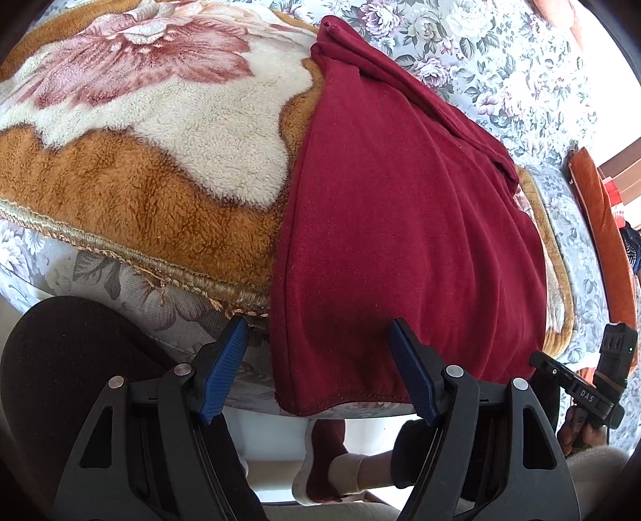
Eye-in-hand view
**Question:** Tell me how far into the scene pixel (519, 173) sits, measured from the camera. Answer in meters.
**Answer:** 0.437 metres

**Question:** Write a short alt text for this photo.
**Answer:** Two black grippers with blue pads are held in front of a dark red garment lying on a floral sofa with a plush throw.

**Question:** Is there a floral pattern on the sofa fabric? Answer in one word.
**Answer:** Yes

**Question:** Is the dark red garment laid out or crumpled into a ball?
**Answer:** Laid out

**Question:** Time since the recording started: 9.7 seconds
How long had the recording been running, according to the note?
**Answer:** The recording had been running for 9.7 seconds.

